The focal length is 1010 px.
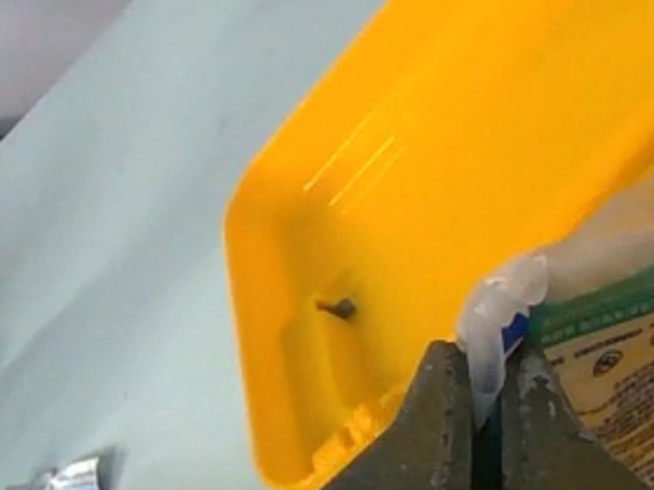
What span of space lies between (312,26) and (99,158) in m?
0.185

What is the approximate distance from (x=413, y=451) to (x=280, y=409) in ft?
0.587

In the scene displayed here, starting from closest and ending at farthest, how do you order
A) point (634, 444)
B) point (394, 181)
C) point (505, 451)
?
point (505, 451) → point (634, 444) → point (394, 181)

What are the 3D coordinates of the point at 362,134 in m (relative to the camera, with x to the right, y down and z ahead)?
(0.013, -0.037, 0.341)

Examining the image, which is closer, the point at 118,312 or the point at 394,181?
the point at 394,181

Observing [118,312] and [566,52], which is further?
[118,312]

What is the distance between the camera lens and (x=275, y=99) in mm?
525

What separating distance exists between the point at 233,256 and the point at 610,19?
0.469ft

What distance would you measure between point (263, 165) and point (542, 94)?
0.385 ft

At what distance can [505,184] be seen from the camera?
0.896 feet

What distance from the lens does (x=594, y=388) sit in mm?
133

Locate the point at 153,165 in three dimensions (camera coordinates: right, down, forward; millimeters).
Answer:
(-94, -45, 589)

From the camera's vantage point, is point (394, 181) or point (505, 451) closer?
point (505, 451)

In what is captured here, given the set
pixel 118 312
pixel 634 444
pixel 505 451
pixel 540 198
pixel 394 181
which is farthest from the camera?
pixel 118 312

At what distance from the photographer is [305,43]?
522 mm

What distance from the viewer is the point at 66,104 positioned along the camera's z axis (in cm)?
70.3

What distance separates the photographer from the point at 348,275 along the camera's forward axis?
31.1 centimetres

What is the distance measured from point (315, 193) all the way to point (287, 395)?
90 millimetres

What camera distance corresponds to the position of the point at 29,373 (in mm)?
609

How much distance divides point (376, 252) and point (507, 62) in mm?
69

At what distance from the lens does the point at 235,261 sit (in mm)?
335

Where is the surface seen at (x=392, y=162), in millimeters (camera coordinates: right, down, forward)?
(22, -26, 323)

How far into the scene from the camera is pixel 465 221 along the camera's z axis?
0.279m
